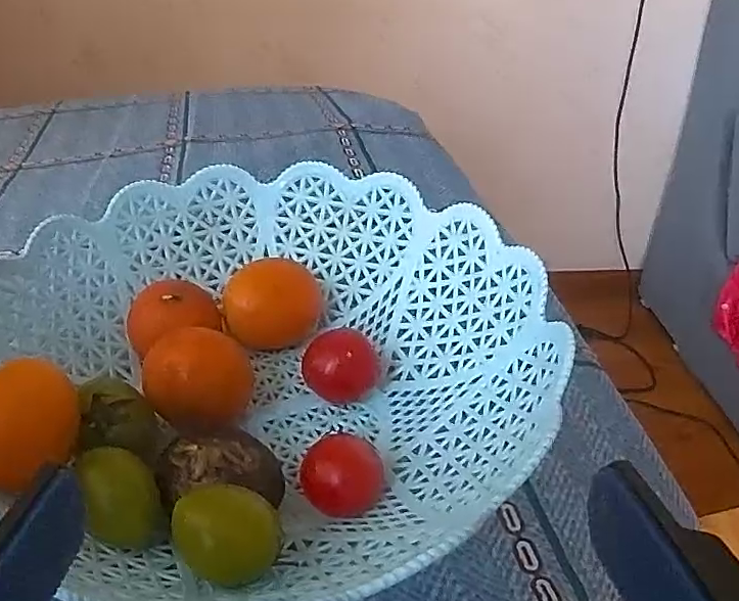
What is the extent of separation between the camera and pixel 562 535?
0.20 metres

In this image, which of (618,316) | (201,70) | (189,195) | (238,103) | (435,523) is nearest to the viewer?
(435,523)

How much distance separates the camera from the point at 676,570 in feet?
0.25

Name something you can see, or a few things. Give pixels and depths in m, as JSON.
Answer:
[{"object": "basket", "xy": [446, 330], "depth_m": 0.244}, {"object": "darker green fruit", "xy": [117, 415], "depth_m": 0.186}, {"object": "dark brown fruit", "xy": [222, 465], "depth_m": 0.180}]

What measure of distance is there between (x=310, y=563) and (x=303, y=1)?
111.8cm

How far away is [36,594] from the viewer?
0.08 m

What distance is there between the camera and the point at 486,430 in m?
0.20

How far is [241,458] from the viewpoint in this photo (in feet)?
0.60

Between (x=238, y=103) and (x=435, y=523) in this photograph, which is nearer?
(x=435, y=523)

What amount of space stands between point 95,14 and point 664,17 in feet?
3.96

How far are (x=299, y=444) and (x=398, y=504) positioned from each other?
0.148 ft

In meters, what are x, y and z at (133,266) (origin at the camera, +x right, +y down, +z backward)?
(-0.104, -0.015, -0.265)

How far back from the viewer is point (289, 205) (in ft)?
0.93

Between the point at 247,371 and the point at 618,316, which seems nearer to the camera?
the point at 247,371

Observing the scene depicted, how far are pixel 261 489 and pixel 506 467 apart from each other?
0.07 m

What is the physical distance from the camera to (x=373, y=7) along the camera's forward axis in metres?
1.11

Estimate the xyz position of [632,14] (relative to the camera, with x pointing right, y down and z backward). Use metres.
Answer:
(0.587, -0.624, -1.198)

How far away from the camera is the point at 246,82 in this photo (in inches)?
45.26
